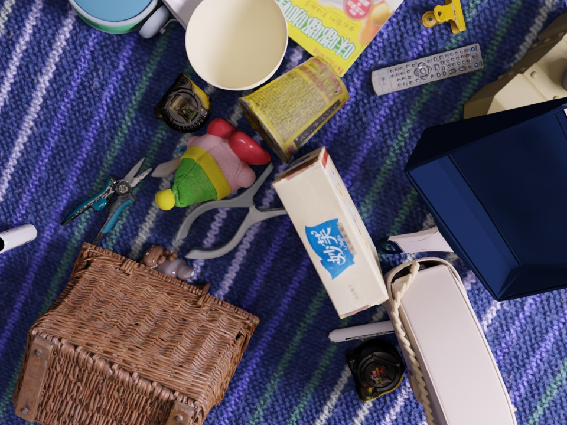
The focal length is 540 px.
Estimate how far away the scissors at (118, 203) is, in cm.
72.6
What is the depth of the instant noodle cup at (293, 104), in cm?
65.5
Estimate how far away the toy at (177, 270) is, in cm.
72.1
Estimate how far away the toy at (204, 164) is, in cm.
66.8
